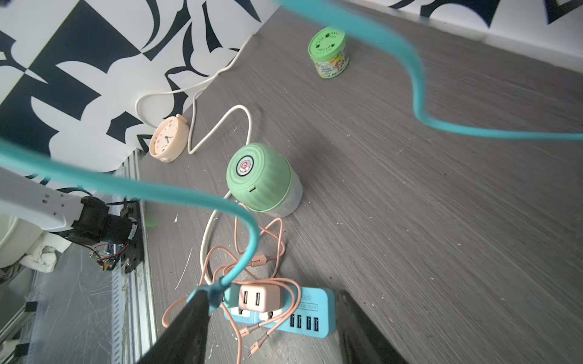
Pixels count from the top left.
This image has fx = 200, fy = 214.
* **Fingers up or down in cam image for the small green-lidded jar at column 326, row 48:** up
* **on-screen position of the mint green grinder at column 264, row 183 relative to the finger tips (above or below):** above
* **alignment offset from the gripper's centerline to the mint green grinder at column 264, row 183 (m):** 0.023 left, 0.029 down
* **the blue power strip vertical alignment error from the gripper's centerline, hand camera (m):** 0.156 down
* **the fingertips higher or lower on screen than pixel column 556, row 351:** higher
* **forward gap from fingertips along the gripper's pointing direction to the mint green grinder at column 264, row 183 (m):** 0.169
